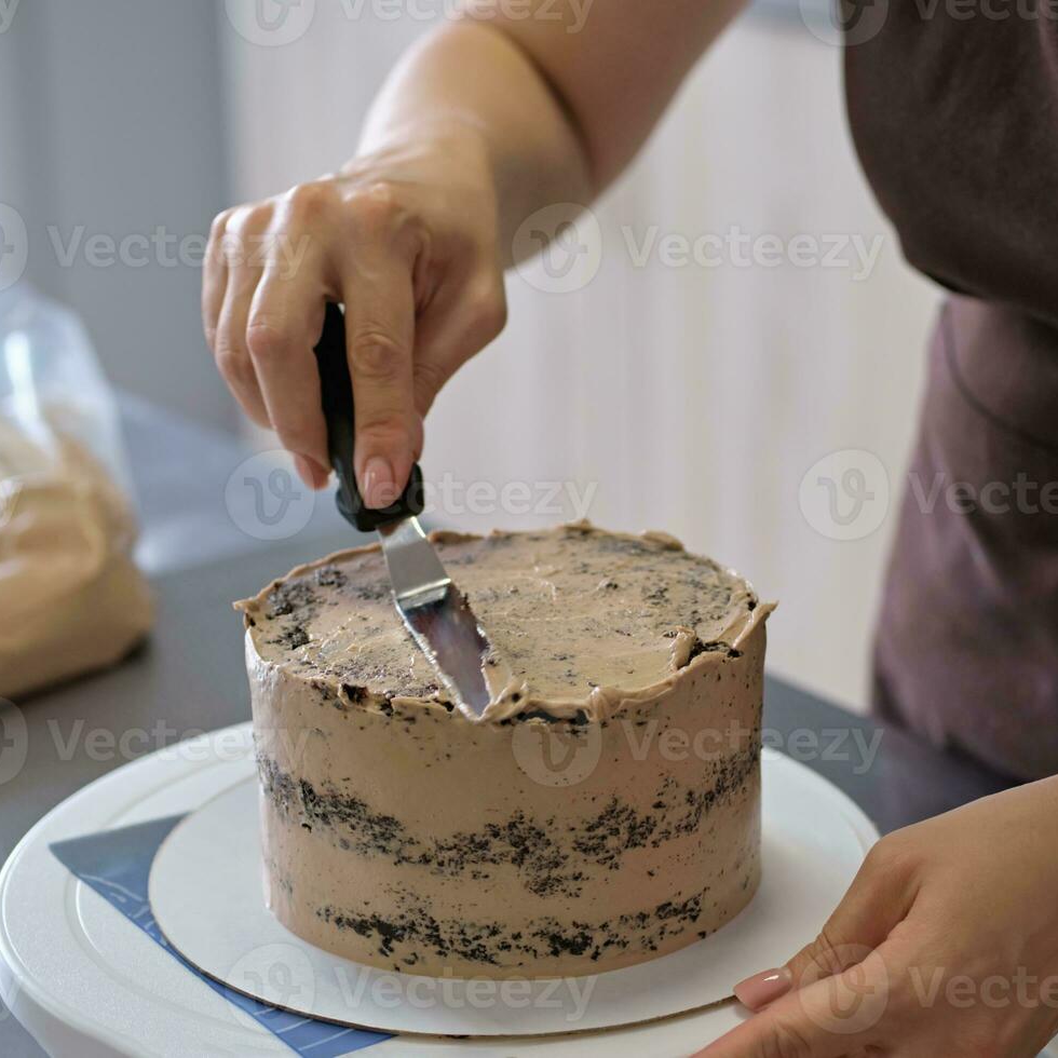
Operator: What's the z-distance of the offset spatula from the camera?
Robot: 0.778 m
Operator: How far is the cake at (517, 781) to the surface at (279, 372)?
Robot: 0.164 m
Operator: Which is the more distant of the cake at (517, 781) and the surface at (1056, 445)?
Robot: the surface at (1056, 445)
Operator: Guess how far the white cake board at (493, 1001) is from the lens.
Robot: 0.715 m
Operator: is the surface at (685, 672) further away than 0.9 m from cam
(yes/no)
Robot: no
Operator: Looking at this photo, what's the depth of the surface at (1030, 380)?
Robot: 0.914 m
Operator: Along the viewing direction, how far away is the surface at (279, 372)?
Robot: 0.778 m
